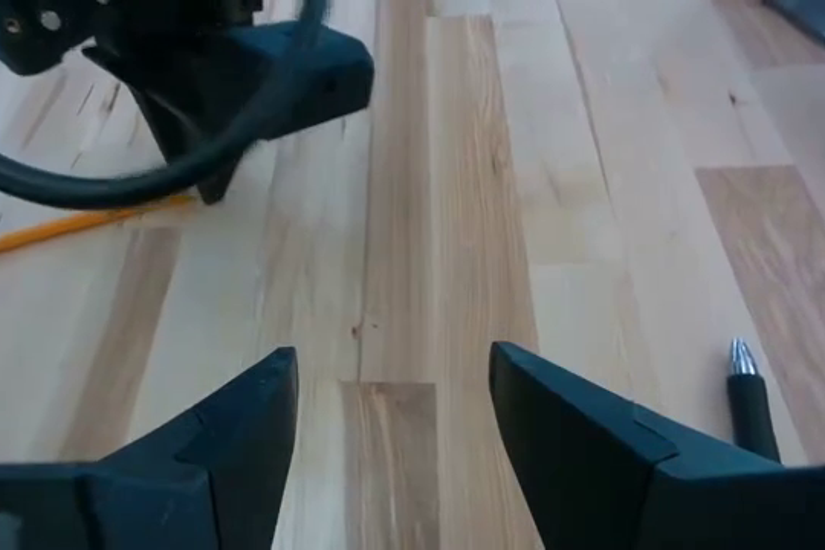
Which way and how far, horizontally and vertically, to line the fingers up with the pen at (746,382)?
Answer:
140 mm right, then 43 mm down
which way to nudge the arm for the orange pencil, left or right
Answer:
Left
